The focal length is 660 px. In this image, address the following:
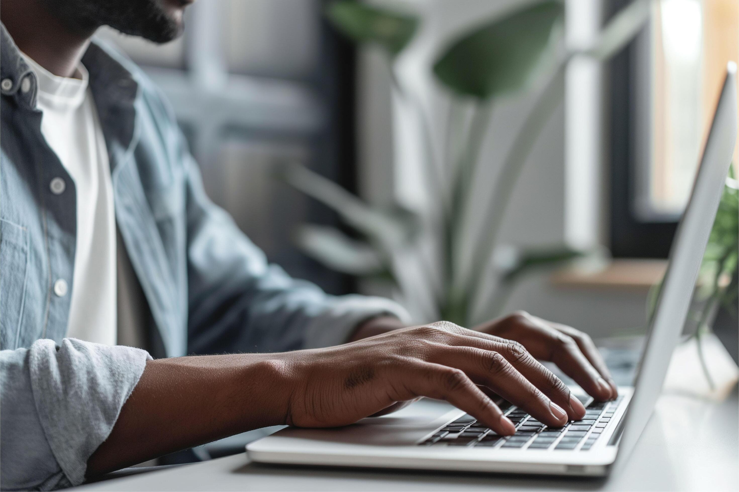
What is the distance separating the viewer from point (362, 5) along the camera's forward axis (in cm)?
165

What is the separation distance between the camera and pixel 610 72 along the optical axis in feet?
6.73

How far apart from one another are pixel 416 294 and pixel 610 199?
26.4 inches

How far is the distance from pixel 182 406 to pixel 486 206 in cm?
167

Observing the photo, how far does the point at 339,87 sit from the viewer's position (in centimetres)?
220

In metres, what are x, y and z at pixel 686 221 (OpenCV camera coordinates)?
(0.22, -0.02, 0.46)

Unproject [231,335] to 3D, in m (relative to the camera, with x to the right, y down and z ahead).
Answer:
(-0.20, 0.13, 0.94)

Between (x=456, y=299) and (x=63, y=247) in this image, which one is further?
(x=456, y=299)

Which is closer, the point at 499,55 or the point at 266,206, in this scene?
the point at 499,55

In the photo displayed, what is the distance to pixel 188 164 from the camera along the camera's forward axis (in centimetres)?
102

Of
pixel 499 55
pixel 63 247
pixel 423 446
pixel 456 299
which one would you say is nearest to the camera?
pixel 423 446

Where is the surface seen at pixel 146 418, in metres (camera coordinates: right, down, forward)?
(-0.15, 0.12, 0.45)

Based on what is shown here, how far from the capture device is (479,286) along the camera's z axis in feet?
6.08

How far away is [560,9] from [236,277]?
99 cm

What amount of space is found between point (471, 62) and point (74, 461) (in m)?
1.34

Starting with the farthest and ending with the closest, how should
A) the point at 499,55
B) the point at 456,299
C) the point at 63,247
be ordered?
the point at 456,299
the point at 499,55
the point at 63,247

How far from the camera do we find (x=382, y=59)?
7.14ft

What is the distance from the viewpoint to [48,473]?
425mm

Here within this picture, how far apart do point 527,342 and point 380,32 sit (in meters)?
1.19

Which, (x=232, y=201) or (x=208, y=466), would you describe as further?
(x=232, y=201)

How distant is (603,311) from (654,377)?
144 cm

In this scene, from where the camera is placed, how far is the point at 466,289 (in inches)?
71.3

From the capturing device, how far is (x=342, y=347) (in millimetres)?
514
